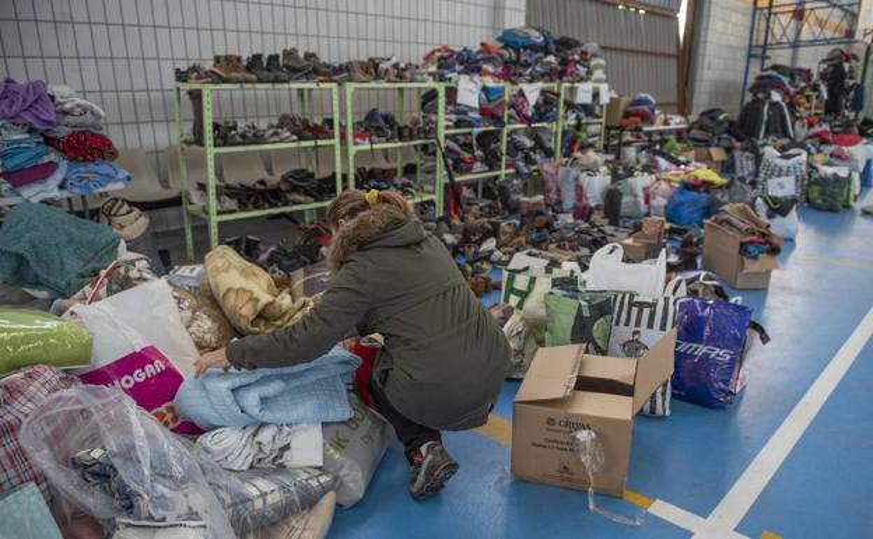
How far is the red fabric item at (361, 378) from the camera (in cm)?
250.2
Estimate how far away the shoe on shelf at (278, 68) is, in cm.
452.0
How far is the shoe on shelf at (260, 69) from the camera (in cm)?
443.4
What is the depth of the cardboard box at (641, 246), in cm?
454.7
